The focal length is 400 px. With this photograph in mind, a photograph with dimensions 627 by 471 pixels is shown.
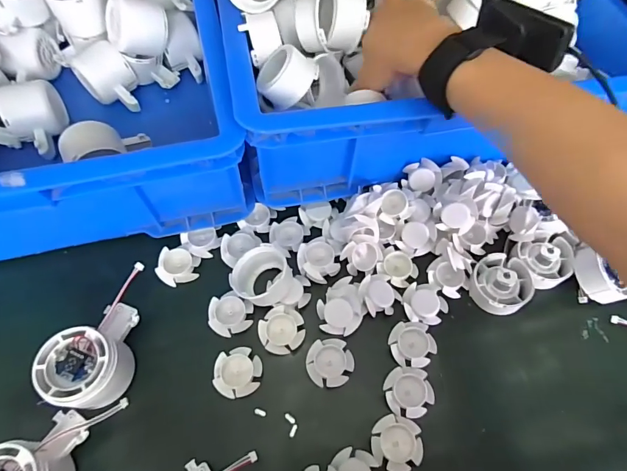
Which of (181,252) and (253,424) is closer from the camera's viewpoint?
(253,424)

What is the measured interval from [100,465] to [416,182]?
376mm

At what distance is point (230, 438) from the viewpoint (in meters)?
0.33

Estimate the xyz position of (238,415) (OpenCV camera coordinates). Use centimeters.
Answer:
(-6.2, 15.2, 33.8)

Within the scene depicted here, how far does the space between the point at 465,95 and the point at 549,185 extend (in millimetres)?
81

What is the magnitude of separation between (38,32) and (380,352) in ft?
1.72

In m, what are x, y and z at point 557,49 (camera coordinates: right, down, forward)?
(0.164, -0.125, 0.261)

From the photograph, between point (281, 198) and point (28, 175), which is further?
point (281, 198)

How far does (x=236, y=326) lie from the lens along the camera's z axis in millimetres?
367

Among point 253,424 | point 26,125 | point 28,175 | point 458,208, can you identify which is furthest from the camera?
point 26,125

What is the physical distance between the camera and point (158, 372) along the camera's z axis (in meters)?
0.35

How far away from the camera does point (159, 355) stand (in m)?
0.36

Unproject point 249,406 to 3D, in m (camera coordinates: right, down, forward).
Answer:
(-0.054, 0.145, 0.341)

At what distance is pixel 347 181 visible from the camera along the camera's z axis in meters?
0.40

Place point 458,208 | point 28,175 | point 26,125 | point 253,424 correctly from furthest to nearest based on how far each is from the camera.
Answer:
point 26,125
point 458,208
point 253,424
point 28,175

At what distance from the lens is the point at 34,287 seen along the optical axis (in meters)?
0.40

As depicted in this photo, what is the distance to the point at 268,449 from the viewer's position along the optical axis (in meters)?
0.33

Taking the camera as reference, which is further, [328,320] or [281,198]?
[281,198]

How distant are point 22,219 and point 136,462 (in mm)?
215

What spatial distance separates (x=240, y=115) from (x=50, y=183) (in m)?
0.15

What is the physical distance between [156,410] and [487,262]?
0.33m

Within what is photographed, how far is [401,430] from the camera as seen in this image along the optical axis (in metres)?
0.33

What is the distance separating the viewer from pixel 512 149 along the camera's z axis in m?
0.25
